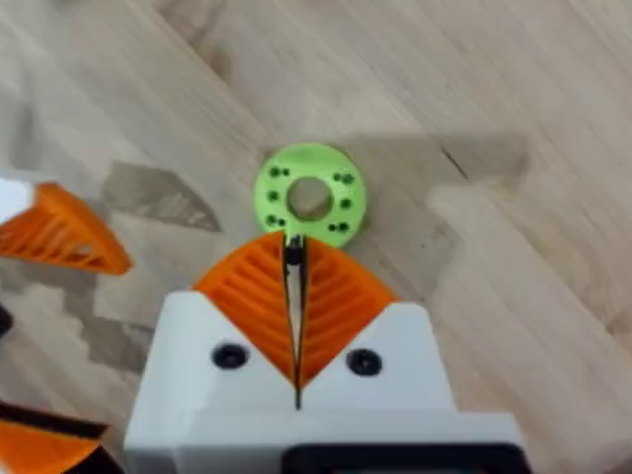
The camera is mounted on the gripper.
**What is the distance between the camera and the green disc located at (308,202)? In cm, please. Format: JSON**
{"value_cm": 39.9}

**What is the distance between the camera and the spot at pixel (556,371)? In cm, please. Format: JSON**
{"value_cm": 42.2}

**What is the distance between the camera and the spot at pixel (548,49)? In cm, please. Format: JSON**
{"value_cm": 38.1}

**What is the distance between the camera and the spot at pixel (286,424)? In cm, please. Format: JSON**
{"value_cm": 10.0}

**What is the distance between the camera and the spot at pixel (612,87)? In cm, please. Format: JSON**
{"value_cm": 38.5}

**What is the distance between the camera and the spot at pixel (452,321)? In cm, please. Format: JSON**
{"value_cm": 41.7}

